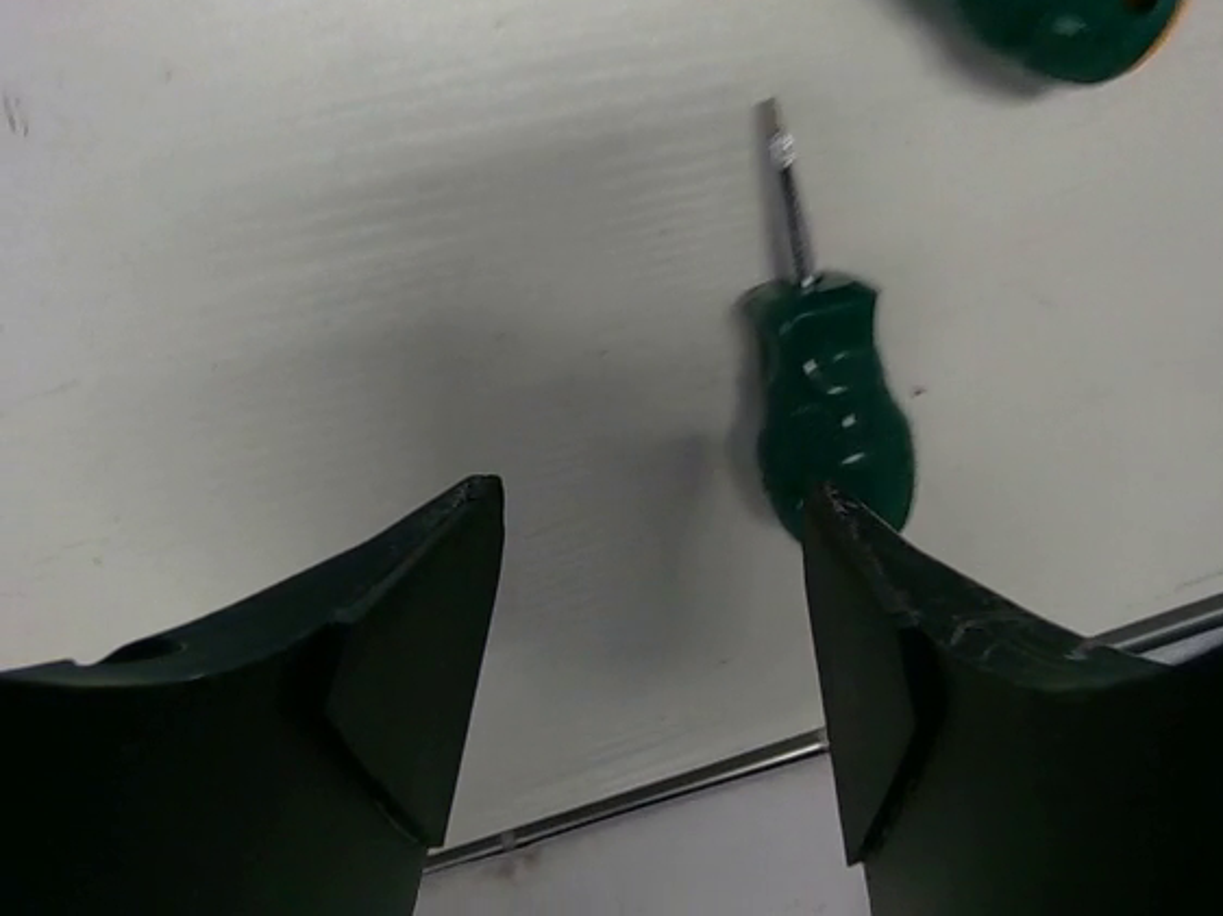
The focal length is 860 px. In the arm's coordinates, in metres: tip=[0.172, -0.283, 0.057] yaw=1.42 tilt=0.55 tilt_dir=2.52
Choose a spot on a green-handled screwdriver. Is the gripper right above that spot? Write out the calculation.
Green-handled screwdriver: at (834, 431)
Spot straight below the gripper: (603, 402)
Offset right in the image ≈ 0.042 m
Offset up in the image ≈ 0.000 m
Image right, in the arm's axes = (cos(yaw), sin(yaw)) = (cos(1.42), sin(1.42)) = (0.150, 0.989)
Image up, in the arm's axes = (-sin(yaw), cos(yaw)) = (-0.989, 0.150)
Move = offset right * image right + offset up * image up = 0.042 * (0.150, 0.989) + 0.000 * (-0.989, 0.150) = (0.006, 0.042) m
Goal = tip + move = (0.172, -0.283) + (0.006, 0.042) = (0.178, -0.241) m
Length of the move = sqrt(0.006^2 + 0.042^2) = 0.042 m
Lined up (within 0.02 m)? 0.042 >= 0.02, so no
